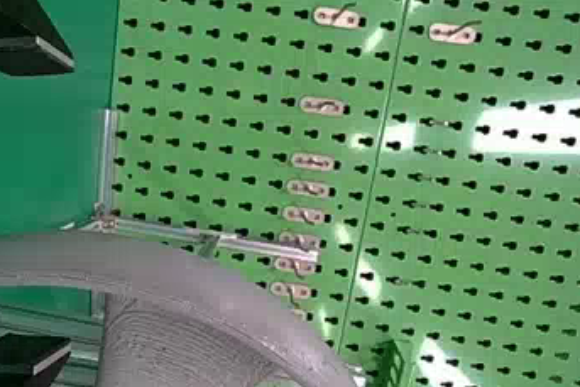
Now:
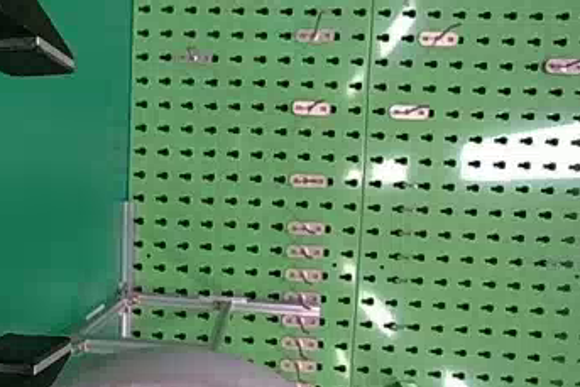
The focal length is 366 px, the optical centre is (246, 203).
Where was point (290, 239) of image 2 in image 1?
[292, 172]
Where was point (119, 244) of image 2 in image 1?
[97, 159]
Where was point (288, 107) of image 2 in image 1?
[308, 14]
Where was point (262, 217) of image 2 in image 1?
[264, 144]
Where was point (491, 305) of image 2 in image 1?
[507, 267]
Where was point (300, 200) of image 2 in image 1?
[309, 129]
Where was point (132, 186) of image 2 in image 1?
[116, 93]
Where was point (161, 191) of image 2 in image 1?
[150, 103]
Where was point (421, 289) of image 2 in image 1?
[434, 243]
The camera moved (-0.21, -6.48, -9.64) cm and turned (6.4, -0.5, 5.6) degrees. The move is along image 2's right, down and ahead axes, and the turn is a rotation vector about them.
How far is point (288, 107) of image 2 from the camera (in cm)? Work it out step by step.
In image 1: (308, 14)
Lens distortion: small
Corrected for the turn = (308, 14) rotated by (-6.4, 0.5, -5.6) degrees = (292, 58)
Parallax in y = 58 − 107 = -49 px
Pixels from centre = 58 − 203 = -145 px
Depth = (focal length × move down − pixels from centre × move ahead) / parallax = (366 × (-6.48) − (-145) × (-9.64)) / (-49) = (-2371.68 − 1397.8) / (-49) = -3769.48 / (-49) = 76.9 cm
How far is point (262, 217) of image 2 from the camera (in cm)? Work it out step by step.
In image 1: (264, 144)
Lens distortion: small
Corrected for the turn = (264, 144) rotated by (-6.4, 0.5, -5.6) degrees = (263, 184)
Parallax in y = 184 − 217 = -33 px
Pixels from centre = 184 − 203 = -19 px
Depth = (focal length × move down − pixels from centre × move ahead) / parallax = (366 × (-6.48) − (-19) × (-9.64)) / (-33) = (-2371.68 − 183.16) / (-33) = -2554.84 / (-33) = 77.4 cm
